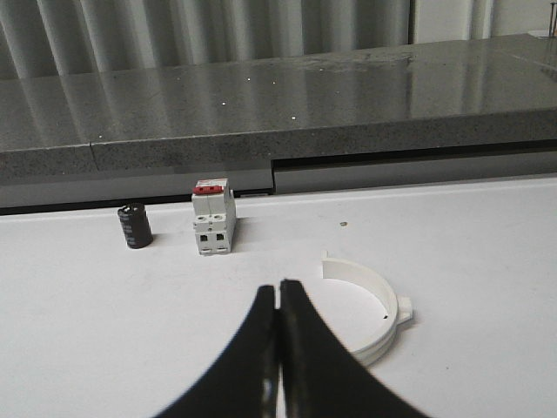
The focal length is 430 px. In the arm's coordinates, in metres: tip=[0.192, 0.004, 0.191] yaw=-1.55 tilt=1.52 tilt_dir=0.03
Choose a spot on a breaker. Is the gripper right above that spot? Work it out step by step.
Breaker: at (213, 196)
Going straight down, the gripper lands: below the picture
Error right in the picture ~ -0.081 m
Error up in the picture ~ 0.330 m
Picture right, in the arm's axes = (cos(yaw), sin(yaw)) = (cos(-1.55), sin(-1.55)) = (0.021, -1.000)
Picture up, in the arm's axes = (-sin(yaw), cos(yaw)) = (1.000, 0.021)
Move = error right * picture right + error up * picture up = -0.081 * (0.021, -1.000) + 0.330 * (1.000, 0.021) = (0.328, 0.088) m
New position = tip + move = (0.192, 0.004) + (0.328, 0.088) = (0.520, 0.092) m
Length of the move = sqrt(0.328**2 + 0.088**2) = 0.340 m
Lined up (within 0.02 m)? 0.340 >= 0.02, so no
